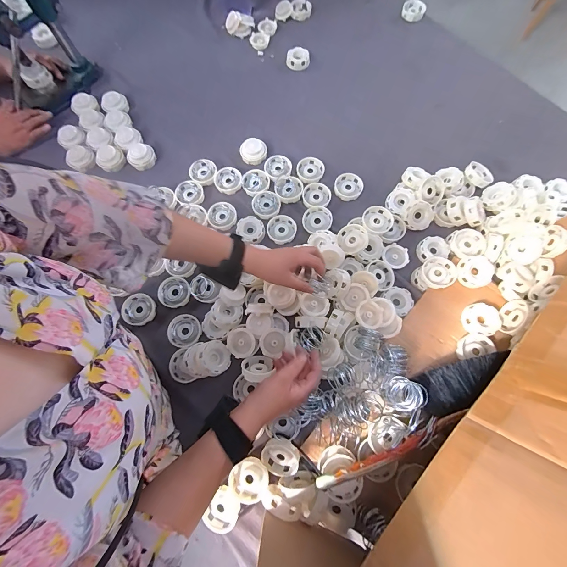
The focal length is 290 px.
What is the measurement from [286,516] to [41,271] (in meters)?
0.434

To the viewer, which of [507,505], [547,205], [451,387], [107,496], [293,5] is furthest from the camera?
[293,5]

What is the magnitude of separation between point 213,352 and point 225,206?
307 millimetres

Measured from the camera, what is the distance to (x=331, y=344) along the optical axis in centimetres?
50.0

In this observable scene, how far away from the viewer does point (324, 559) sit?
37.1cm

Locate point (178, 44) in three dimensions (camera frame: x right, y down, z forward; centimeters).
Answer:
(-28.6, -65.0, 79.8)

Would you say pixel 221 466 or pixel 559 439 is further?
pixel 221 466

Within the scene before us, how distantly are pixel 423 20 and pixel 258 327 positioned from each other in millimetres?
919

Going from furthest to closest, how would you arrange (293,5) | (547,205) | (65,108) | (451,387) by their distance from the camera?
(293,5), (65,108), (547,205), (451,387)

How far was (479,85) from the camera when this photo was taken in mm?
722

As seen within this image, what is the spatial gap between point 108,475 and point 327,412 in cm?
32.2

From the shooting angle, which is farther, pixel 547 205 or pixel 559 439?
pixel 547 205

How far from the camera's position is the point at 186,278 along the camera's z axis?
1.914 ft

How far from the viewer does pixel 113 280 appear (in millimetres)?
361

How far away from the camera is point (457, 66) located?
736mm

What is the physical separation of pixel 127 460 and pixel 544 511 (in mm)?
334

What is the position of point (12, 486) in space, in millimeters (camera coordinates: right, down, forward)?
(-154, 115, 167)

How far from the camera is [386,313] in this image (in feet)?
1.697

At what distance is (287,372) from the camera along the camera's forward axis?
38.4cm

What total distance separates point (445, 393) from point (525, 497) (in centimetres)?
22.0

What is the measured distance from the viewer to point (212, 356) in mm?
521

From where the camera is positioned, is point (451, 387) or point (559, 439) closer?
point (559, 439)

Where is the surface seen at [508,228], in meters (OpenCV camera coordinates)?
(0.439, -0.108, 0.575)
